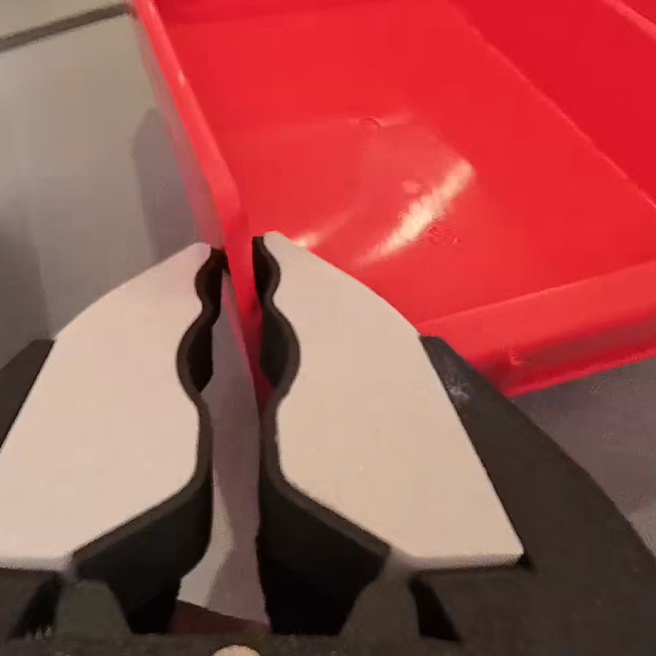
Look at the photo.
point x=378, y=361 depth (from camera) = 93 mm
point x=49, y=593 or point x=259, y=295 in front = point x=49, y=593
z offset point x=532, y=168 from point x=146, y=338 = 175 mm
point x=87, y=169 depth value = 310 mm
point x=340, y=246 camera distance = 228 mm
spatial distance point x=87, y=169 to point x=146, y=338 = 264 mm
